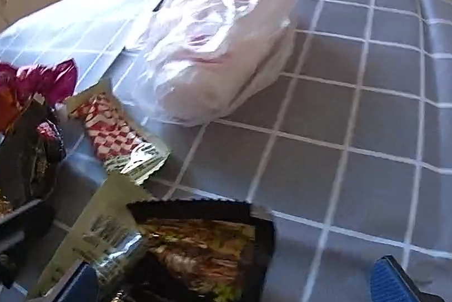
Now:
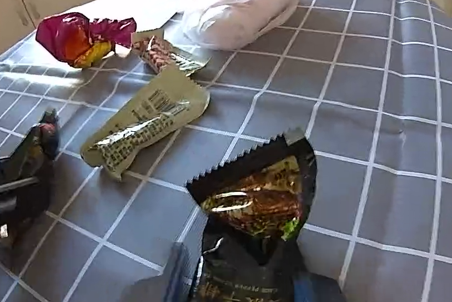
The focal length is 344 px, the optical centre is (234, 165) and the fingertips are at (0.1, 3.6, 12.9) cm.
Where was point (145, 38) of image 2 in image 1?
[84, 102]
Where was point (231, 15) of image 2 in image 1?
[196, 77]
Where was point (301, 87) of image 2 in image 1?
[300, 201]
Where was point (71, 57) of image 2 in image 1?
out of view
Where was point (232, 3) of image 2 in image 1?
[198, 58]
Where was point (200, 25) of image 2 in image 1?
[155, 88]
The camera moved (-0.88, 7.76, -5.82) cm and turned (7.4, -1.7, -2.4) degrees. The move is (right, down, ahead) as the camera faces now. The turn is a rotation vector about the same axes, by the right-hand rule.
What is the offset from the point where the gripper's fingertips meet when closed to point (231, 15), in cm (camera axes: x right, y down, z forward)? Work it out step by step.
Same point in image 1: (196, 77)
Lens distortion: too large to triangulate
Estimated depth ≈ 20.8 cm
Right of the camera ≈ -0.2 cm
Down from the camera ≈ -9.7 cm
Offset = (right, down, depth) − fingertips = (-0.2, -9.7, 20.8) − (0.1, 3.6, 12.9) = (-0.3, -13.3, 7.9) cm
Between the fingers? no
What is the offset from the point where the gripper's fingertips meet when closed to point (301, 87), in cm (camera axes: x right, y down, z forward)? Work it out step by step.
Same point in image 1: (300, 201)
Lens distortion: small
Without the rotation = (300, 201) rotated by (-7.4, 1.7, 2.4) degrees = (310, 250)
Shift in y = 250 − 87 = 163 px
Pixels from centre = 250 − 165 = 85 px
Depth = (focal length × move down − pixels from centre × move ahead) / shift = (344 × 7.76 − 85 × (-5.82)) / 163 = (2669.44 − (-494.7)) / 163 = 3164.14 / 163 = 19.4 cm
Right of the camera ≈ 3.9 cm
Down from the camera ≈ -4.5 cm
Offset = (right, down, depth) − fingertips = (3.9, -4.5, 19.4) − (0.1, 3.6, 12.9) = (3.8, -8.1, 6.5) cm
Between the fingers? no
